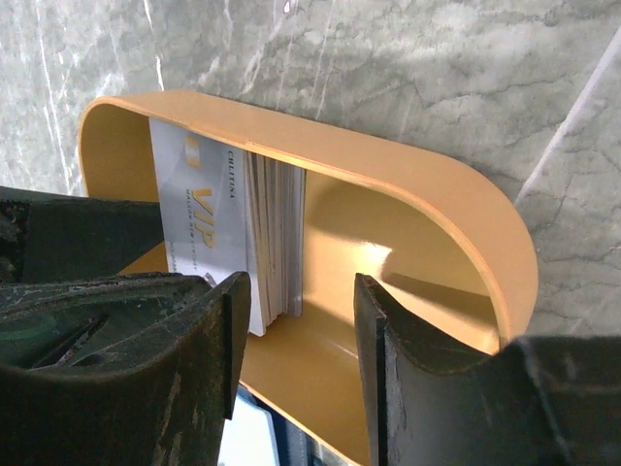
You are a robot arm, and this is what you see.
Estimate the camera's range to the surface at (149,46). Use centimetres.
20.1 centimetres
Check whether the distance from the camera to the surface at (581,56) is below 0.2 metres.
Yes
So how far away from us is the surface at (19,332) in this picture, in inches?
4.7 inches
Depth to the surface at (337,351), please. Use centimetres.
17.7 centimetres
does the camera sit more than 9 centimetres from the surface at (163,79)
Yes
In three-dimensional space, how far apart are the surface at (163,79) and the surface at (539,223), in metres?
0.175 metres
